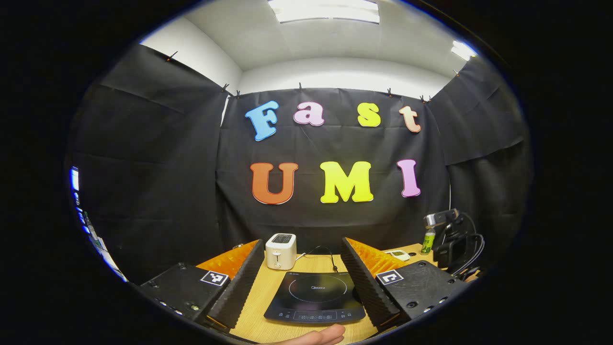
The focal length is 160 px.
Input: Depth estimate for point column 242, row 164, please.
Output: 0.960 meters.
Input: Distance of point column 327, row 94 from the lens?
Output: 1.090 meters.
Input: distance from camera to point column 290, row 109?
Output: 1.059 meters.
Input: Please estimate how far point column 391, row 100 lies from point column 242, row 164.
Output: 1.395 meters.
Input: How distant is point column 290, row 109 from point column 396, row 253?
Output: 1.286 meters.
Input: I'd like the distance from the camera to point column 409, row 151.
Output: 0.945 meters.
Input: So how far away from us is point column 391, row 100 in this picture?
Output: 1.078 meters.
Input: Point column 359, row 267 is how far from the camera?
Output: 0.087 meters.
